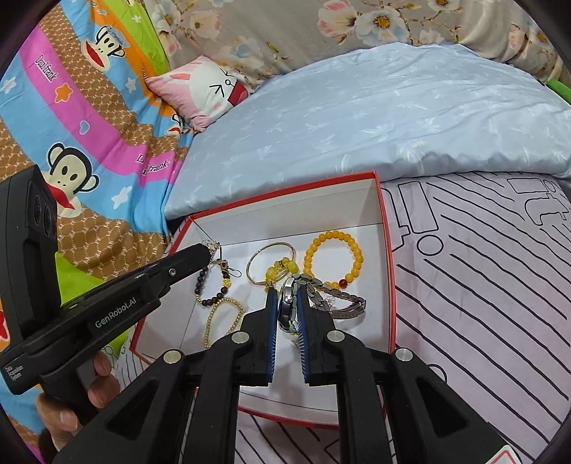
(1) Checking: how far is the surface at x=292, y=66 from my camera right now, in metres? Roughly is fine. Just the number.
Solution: 0.76
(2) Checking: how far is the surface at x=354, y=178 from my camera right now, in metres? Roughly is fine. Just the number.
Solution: 0.18
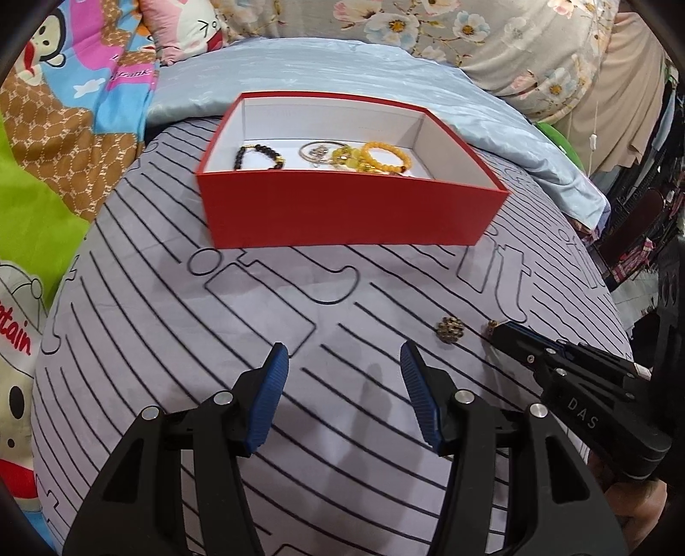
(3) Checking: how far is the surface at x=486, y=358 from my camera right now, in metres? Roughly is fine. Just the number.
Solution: 0.16
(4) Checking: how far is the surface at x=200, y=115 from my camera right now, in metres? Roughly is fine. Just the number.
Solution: 0.29
